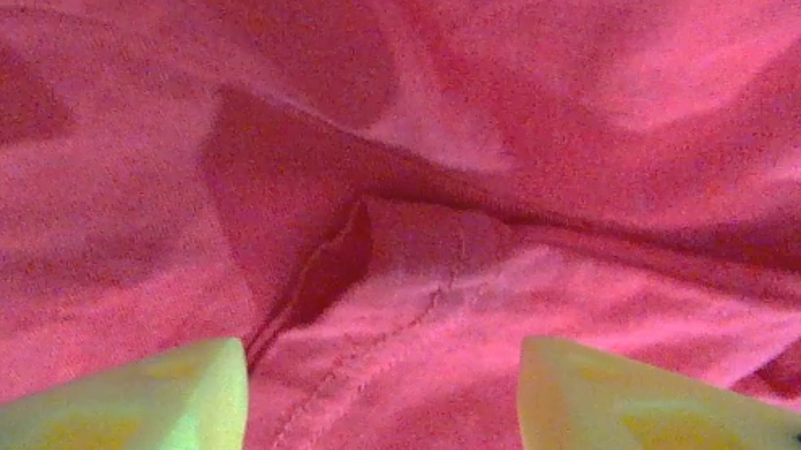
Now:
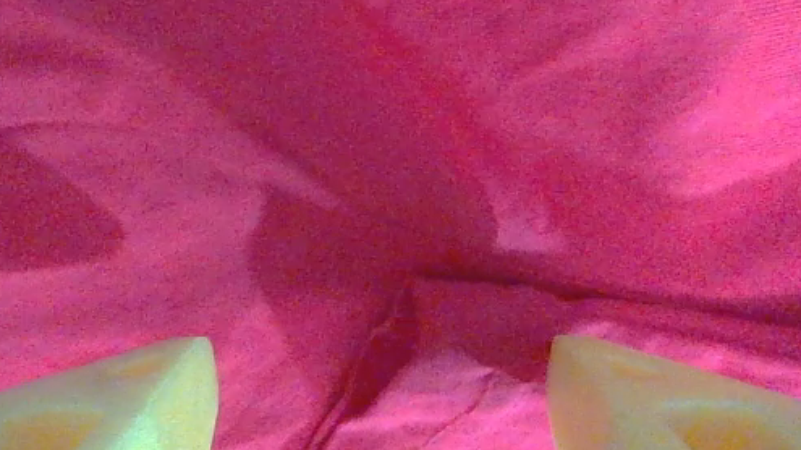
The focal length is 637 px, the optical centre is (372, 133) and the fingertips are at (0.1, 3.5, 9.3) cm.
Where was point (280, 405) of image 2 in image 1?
[225, 311]
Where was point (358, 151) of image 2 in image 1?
[323, 62]
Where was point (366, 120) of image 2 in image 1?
[335, 32]
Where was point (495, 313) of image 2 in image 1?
[446, 237]
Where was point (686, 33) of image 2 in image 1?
out of view
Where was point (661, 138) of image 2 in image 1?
[612, 74]
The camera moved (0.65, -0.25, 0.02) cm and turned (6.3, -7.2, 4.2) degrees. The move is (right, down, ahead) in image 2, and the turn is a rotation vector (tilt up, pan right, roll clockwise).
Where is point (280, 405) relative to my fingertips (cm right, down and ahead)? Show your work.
In image 1: (225, 311)
Lens distortion: small
Without the rotation = (225, 311) rotated by (-6.3, 7.2, -4.2) degrees = (320, 393)
Disparity in x = 320 - 280 = 40 px
Pixels from centre = 320 - 372 = -52 px
Depth = (focal length * move right - pixels from centre * move ahead) / disparity = (637 * 0.65 - (-52) * 0.02) / 40 = (414.05 - (-1.04)) / 40 = 415.09 / 40 = 10.4 cm
Right of the camera = (x - centre x) * depth / focal length = (280 - 372) * 10.4 / 637 = -1.5 cm
Down from the camera = (y - centre y) * depth / focal length = (405 - 133) * 10.4 / 637 = 4.4 cm
From the fingertips = (right, down, depth) - fingertips = (-1.5, 4.4, 10.4) - (0.1, 3.5, 9.3) = (-1.6, 0.9, 1.1) cm
Between the fingers? maybe
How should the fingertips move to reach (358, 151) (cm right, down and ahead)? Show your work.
In image 1: (323, 62)
Lens distortion: small
Without the rotation = (323, 62) rotated by (-6.3, 7.2, -4.2) degrees = (401, 133)
Disparity in x = 401 - 358 = 43 px
Pixels from centre = 401 - 372 = 29 px
Depth = (focal length * move right - pixels from centre * move ahead) / disparity = (637 * 0.65 - 29 * 0.02) / 43 = (414.05 - 0.58) / 43 = 413.47 / 43 = 9.6 cm
Right of the camera = (x - centre x) * depth / focal length = (358 - 372) * 9.6 / 637 = -0.2 cm
Down from the camera = (y - centre y) * depth / focal length = (151 - 133) * 9.6 / 637 = 0.3 cm
From the fingertips = (right, down, depth) - fingertips = (-0.2, 0.3, 9.6) - (0.1, 3.5, 9.3) = (-0.3, -3.2, 0.3) cm
Between the fingers? no
